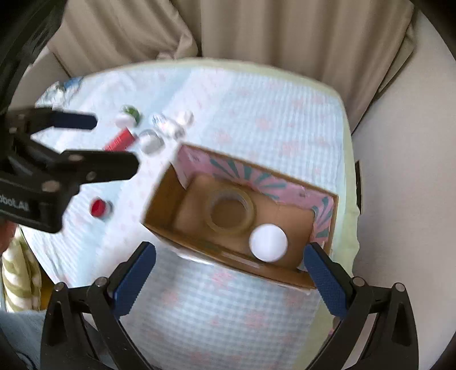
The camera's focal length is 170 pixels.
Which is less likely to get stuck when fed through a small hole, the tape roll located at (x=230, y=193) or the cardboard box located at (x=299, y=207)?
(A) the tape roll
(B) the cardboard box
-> A
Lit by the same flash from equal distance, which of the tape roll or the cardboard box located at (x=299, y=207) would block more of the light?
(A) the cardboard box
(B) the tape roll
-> A
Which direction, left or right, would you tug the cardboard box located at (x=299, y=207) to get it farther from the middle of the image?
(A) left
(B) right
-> B
